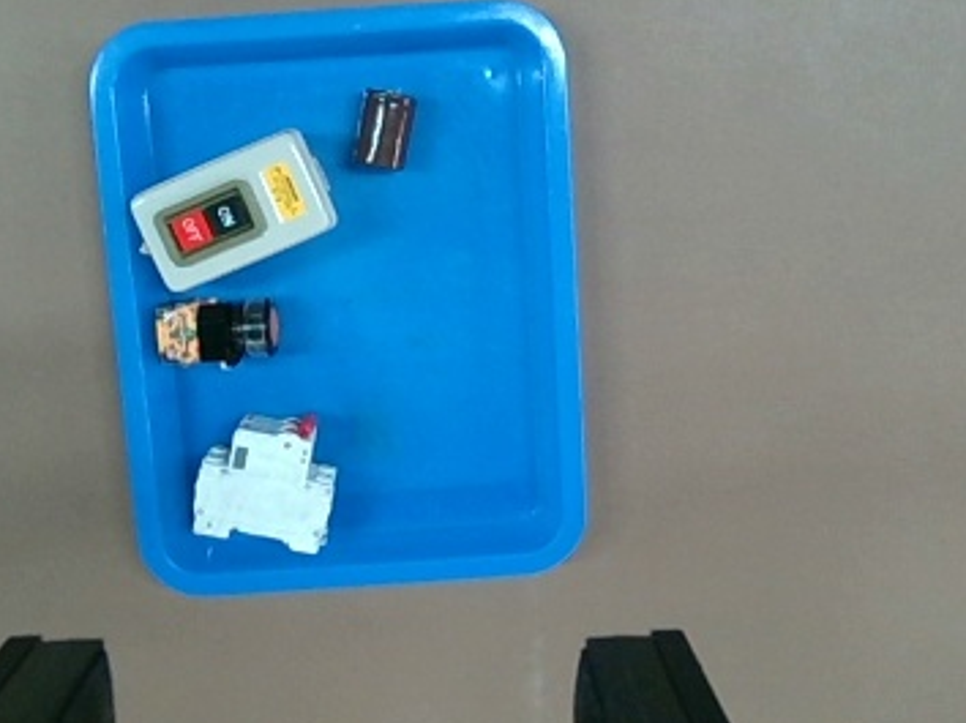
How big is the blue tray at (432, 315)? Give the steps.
Physical size ≈ 33.0 cm
Edges: (323, 13), (363, 584)
Apparent size = sqrt((363 - 323)^2 + (584 - 13)^2) = 572 px
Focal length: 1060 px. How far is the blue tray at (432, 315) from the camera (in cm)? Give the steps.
Depth = focal length * physical size / apparent size = 1060 * 33.0 / 572 = 61.2 cm
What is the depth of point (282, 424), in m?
0.625
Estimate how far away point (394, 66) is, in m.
0.608
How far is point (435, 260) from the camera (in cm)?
62.6
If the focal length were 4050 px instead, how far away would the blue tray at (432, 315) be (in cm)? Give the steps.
Depth = focal length * physical size / apparent size = 4050 * 33.0 / 572 = 233.7 cm
